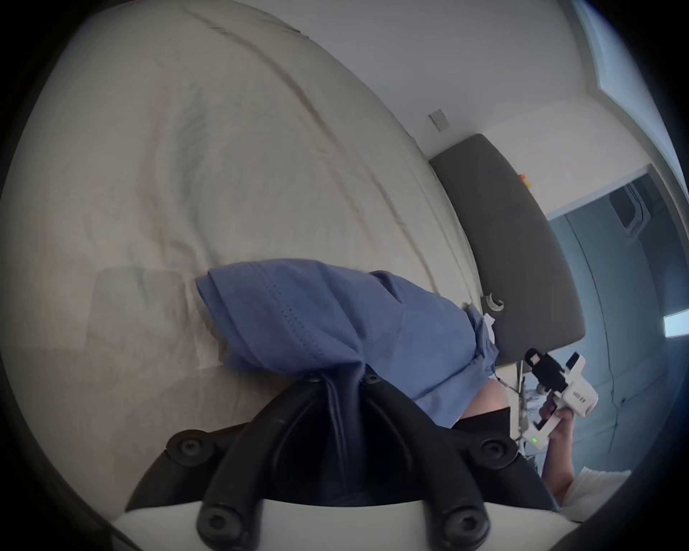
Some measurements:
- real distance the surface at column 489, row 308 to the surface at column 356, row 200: 810 millimeters
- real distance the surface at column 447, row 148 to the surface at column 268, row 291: 1733 millimeters
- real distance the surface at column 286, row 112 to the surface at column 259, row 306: 209 millimeters
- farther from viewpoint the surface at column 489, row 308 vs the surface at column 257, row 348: The surface at column 489, row 308
